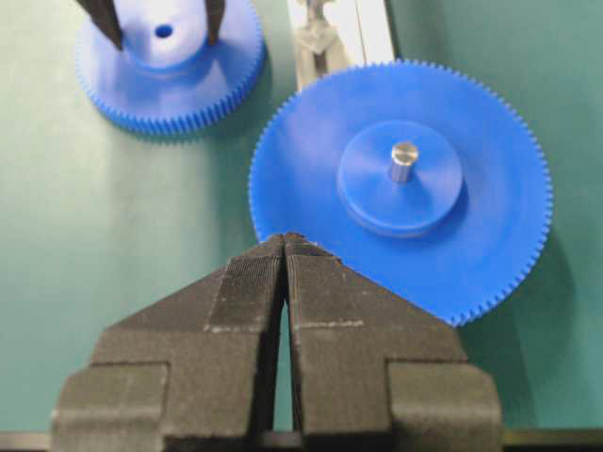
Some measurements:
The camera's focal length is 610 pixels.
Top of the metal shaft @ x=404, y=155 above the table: 8.2 centimeters
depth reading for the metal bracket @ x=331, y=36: 37.5 centimeters
